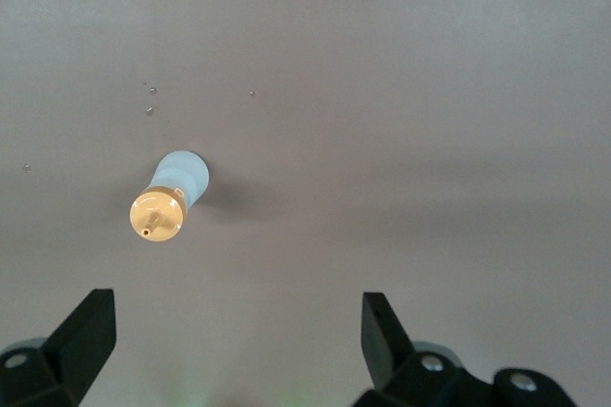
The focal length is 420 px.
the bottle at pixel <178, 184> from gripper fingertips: 11.9 inches
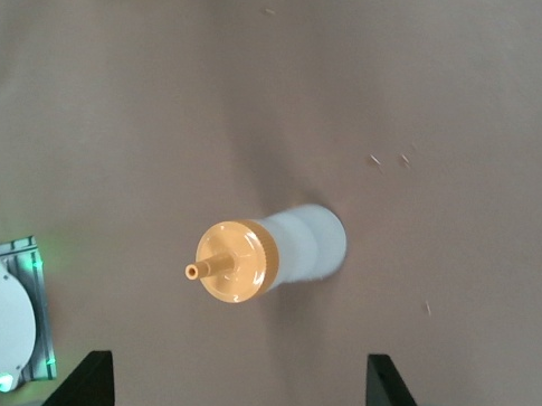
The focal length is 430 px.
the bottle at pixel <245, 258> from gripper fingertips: 4.7 inches
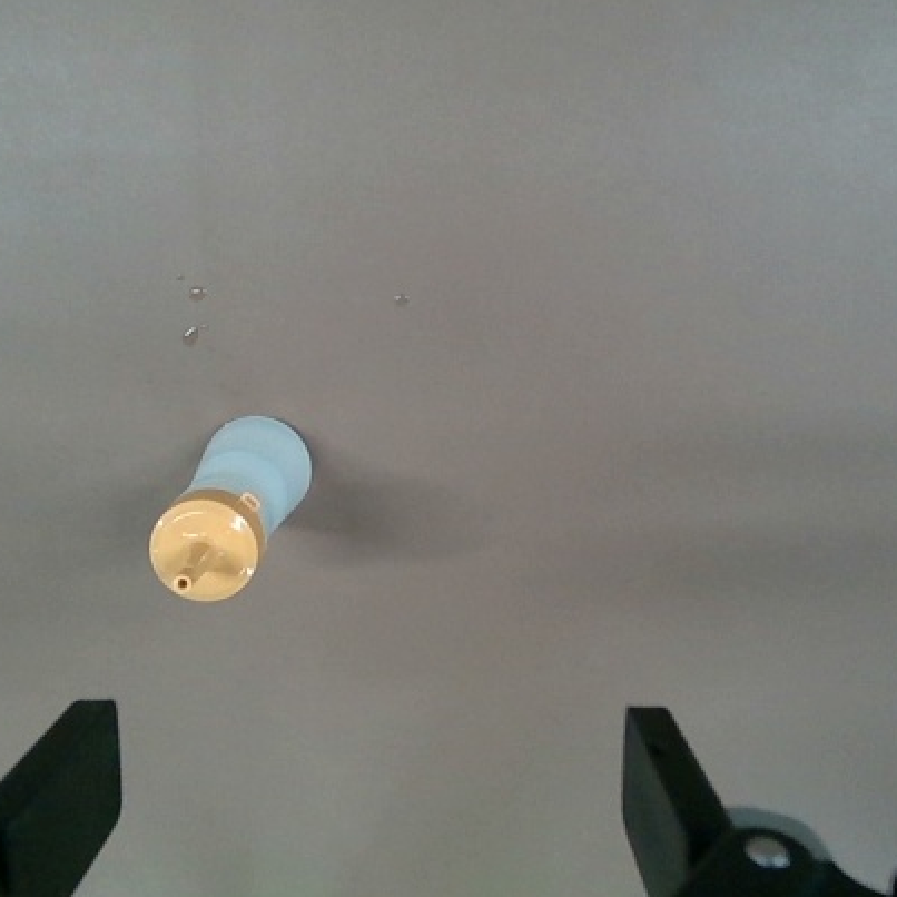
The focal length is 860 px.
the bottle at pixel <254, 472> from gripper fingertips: 12.9 inches
